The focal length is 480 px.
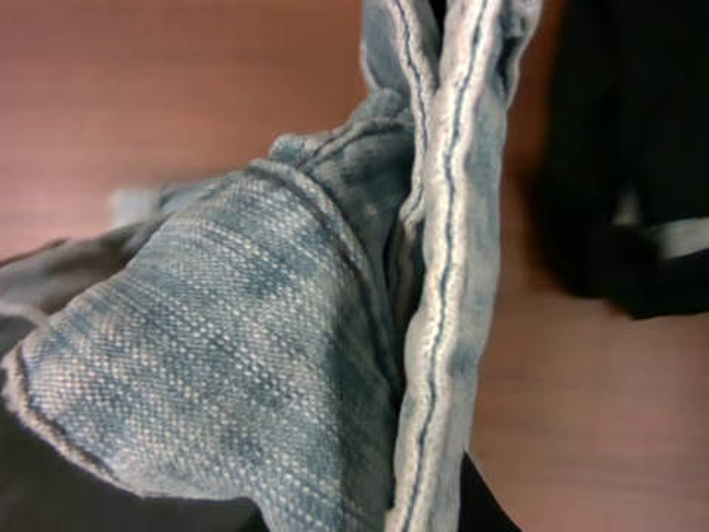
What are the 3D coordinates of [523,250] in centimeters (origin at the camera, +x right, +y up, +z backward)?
(13.0, 1.2, -36.0)

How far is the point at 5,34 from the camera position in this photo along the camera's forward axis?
40.5cm

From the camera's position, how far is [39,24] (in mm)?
404

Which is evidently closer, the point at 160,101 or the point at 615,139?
the point at 615,139

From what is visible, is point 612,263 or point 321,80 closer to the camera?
point 612,263

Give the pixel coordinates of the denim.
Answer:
(244, 325)

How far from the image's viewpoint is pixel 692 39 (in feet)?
1.036

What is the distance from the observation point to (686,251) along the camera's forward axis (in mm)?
306

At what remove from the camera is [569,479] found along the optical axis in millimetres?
341

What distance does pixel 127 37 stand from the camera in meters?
0.398

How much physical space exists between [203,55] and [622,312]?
387 mm

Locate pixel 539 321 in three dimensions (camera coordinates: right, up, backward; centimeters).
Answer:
(14.1, -4.2, -35.4)

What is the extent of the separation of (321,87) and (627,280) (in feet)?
0.899

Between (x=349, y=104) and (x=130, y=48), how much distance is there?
18.4 centimetres

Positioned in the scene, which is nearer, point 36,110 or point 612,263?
point 612,263

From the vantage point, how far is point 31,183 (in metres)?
0.391

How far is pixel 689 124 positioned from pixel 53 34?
48.8 centimetres

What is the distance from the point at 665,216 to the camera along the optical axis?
30.6 cm
